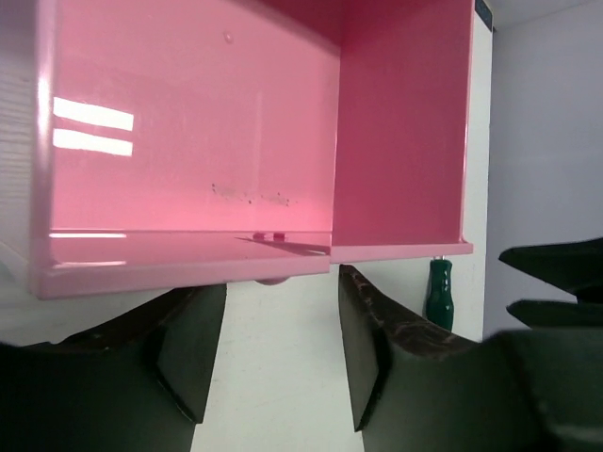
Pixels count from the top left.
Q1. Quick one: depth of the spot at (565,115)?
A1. 59.7 cm.

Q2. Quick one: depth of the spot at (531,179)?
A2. 62.4 cm.

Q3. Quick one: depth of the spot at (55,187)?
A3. 11.2 cm.

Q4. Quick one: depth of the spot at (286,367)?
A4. 29.4 cm.

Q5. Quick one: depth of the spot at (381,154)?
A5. 17.7 cm.

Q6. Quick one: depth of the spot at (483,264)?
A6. 61.1 cm.

